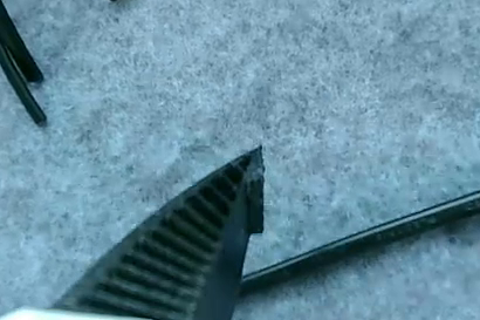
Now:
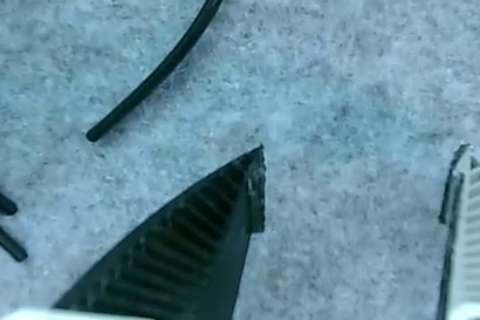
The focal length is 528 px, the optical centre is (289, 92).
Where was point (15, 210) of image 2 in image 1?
[42, 79]
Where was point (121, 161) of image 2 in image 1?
[131, 21]
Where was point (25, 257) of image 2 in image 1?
[44, 119]
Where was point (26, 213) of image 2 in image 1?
[50, 82]
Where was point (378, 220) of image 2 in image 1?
[360, 47]
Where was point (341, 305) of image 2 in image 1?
[333, 139]
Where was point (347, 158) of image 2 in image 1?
out of view
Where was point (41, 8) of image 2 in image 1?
out of view
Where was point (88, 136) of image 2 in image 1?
out of view
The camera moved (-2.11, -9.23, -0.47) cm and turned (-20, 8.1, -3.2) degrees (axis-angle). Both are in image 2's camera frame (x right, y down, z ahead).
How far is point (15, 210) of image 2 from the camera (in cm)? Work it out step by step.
In image 1: (42, 79)
Lens distortion: small
With the camera's turn undone = (42, 79) rotated by (20, -8.1, 3.2) degrees = (-76, -144)
Parallax in y = -144 − 210 = -354 px
Pixels from centre = -144 − 92 = -236 px
Depth = (focal length × move down − pixels from centre × move ahead) ÷ parallax = (528 × (-9.23) − (-236) × (-0.47)) ÷ (-354) = (-4873.44 − 110.92) ÷ (-354) = -4984.36 ÷ (-354) = 14.1 cm
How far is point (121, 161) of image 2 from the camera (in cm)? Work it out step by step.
In image 1: (131, 21)
Lens distortion: small
With the camera's turn undone = (131, 21) rotated by (20, -8.1, 3.2) degrees = (29, -209)
Parallax in y = -209 − 161 = -370 px
Pixels from centre = -209 − 92 = -301 px
Depth = (focal length × move down − pixels from centre × move ahead) ÷ parallax = (528 × (-9.23) − (-301) × (-0.47)) ÷ (-370) = (-4873.44 − 141.47) ÷ (-370) = -5014.91 ÷ (-370) = 13.6 cm
